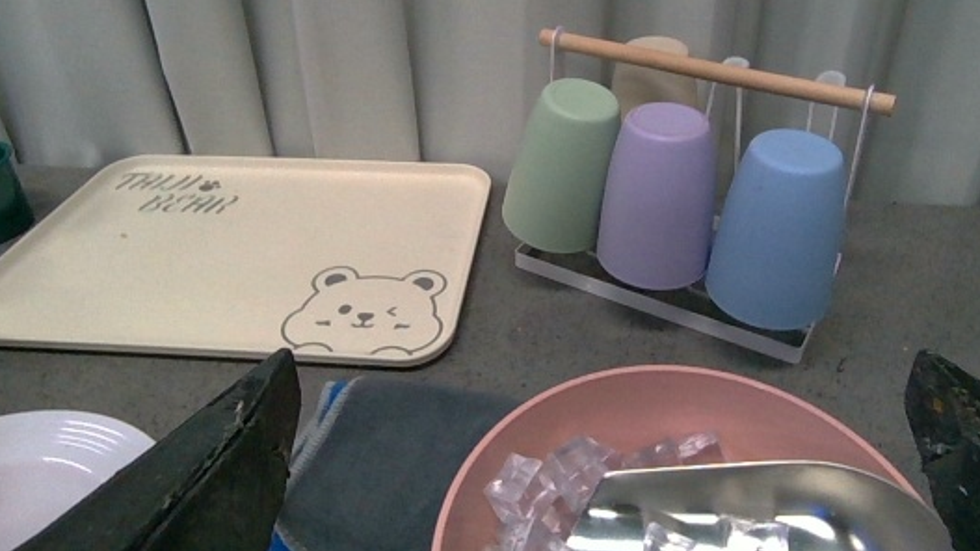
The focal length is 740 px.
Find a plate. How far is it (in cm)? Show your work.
Position in the image: (214, 257)
Edge pixels: (15, 245), (468, 267)
Size in the image = √((468 − 15)² + (267 − 245)²) = 454 px
Actual size ≈ 38.7 cm
Distance = focal length × actual size ÷ size in the image = 740 × 38.7 ÷ 454 = 63.1 cm
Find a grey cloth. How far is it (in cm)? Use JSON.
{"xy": [384, 449], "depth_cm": 42.3}
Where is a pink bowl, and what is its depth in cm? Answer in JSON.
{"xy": [627, 406], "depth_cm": 36.0}
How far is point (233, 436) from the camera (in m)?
0.080
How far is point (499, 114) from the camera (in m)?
0.679
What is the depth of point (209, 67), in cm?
66.5
